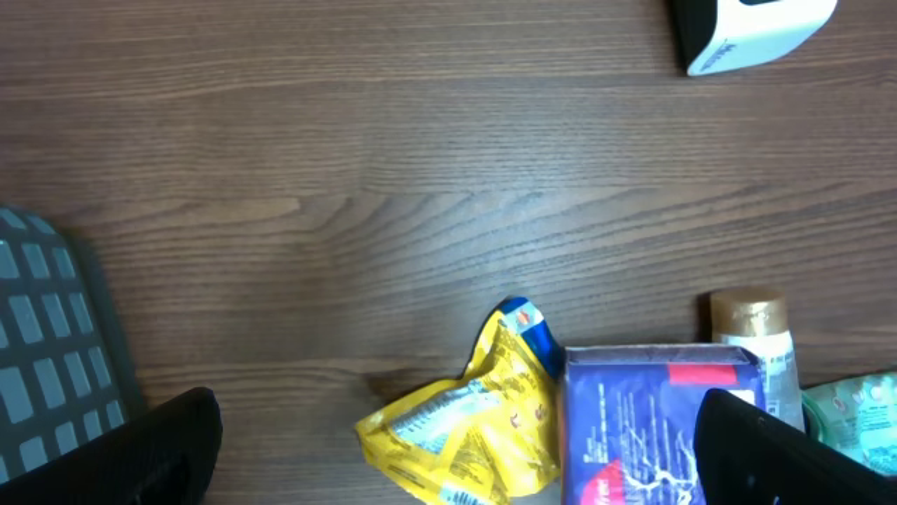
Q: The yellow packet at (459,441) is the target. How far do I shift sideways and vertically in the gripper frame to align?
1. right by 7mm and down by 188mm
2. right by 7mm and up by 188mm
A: 1
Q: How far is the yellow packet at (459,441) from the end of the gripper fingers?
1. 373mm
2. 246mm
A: 2
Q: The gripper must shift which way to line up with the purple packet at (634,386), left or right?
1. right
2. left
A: 1
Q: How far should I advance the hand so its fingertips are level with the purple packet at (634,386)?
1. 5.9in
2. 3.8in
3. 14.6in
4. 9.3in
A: 1
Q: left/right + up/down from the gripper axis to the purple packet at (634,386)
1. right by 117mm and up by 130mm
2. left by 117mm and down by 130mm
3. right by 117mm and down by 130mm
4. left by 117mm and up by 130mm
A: 3
